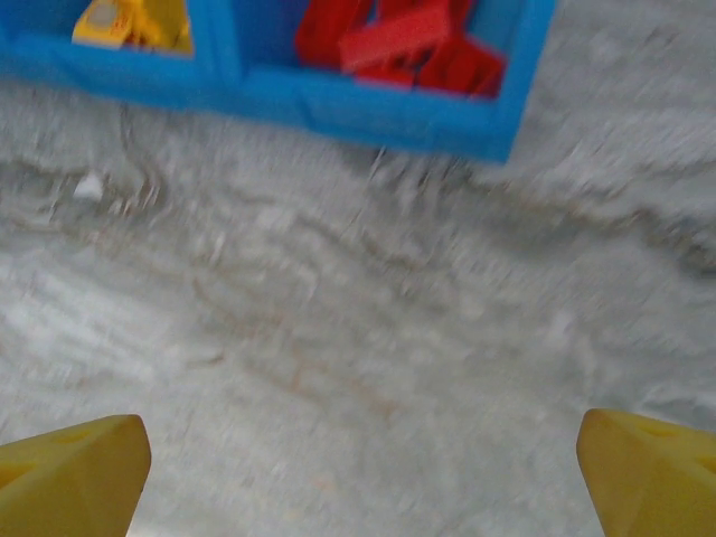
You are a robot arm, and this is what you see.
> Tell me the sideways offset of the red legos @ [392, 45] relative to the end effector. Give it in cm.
1.8 right
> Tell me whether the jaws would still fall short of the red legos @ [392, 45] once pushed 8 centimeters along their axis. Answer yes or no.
yes
